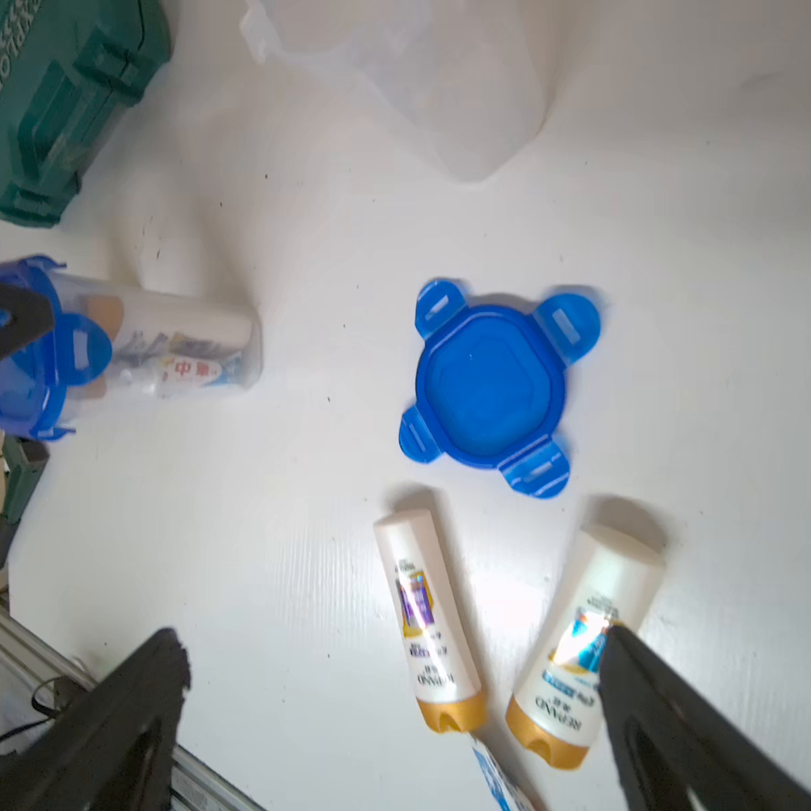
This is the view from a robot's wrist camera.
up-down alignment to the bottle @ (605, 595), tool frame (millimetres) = down by 85
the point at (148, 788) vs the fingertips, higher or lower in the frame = lower
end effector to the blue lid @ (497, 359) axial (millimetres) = 167
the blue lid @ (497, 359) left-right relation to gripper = right
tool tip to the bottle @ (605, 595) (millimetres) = 160
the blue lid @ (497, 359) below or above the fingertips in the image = above
